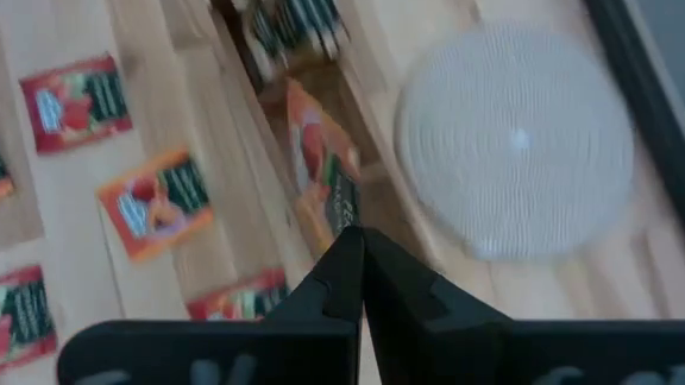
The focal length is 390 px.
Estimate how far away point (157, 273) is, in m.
0.292
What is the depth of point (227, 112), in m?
0.313
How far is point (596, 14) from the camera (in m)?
0.335
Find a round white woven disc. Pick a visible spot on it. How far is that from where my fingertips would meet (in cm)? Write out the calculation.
Where the fingertips would meet: at (359, 240), depth ≈ 10.9 cm
Round white woven disc: at (514, 140), depth ≈ 31.3 cm
Forward = object depth - fingertip depth = 31.3 - 10.9 = 20.4 cm
Right of the fingertips ≈ 14.6 cm
Down from the fingertips ≈ -4.6 cm
Straight-line distance = sqrt(forward^2 + right^2 + down^2) = sqrt(20.4^2 + 14.6^2 + (-4.6)^2) = 25.5 cm
